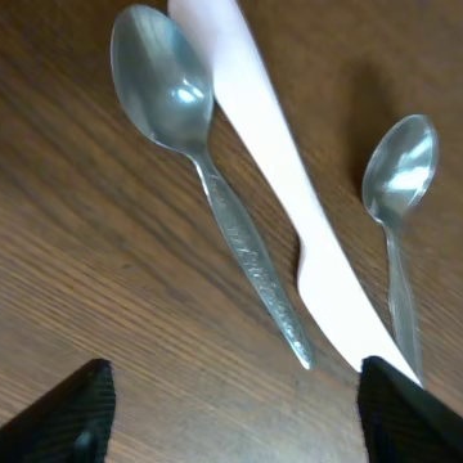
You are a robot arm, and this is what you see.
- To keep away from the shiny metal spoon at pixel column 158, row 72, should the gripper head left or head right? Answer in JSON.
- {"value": "right"}
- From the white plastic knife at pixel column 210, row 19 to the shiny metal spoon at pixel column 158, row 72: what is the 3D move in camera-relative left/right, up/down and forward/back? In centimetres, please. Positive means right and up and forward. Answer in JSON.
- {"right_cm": -1.3, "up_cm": -2.2, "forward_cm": -1.5}
